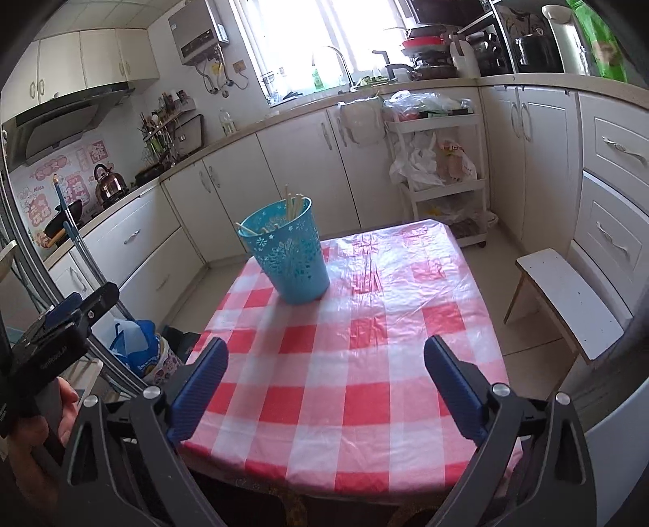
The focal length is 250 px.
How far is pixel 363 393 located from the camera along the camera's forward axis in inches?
10.72

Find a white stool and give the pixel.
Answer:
[566, 302]

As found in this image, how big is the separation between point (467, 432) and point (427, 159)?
977mm

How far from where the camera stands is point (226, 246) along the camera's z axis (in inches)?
60.98

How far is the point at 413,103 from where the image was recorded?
2.325 feet

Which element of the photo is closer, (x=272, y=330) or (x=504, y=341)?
(x=272, y=330)

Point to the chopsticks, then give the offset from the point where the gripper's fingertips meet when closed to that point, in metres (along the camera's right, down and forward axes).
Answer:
(292, 205), offset (-0.061, -0.155, 0.307)

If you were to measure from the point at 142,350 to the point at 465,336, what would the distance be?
2.992 feet

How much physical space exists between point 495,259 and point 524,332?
15.90 inches

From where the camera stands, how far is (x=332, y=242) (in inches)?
23.14

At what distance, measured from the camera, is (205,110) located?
4.707 feet

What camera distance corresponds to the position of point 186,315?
4.344 feet

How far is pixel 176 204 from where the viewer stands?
4.526 ft

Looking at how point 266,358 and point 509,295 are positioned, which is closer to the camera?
point 266,358

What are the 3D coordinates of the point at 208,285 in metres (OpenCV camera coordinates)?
(-0.778, 0.097, 1.519)

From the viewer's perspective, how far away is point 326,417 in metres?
0.26

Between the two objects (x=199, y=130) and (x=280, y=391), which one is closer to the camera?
(x=280, y=391)

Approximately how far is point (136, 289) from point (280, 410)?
4.087 ft

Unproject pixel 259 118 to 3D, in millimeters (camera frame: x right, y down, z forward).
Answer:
(-471, -1074, 1478)
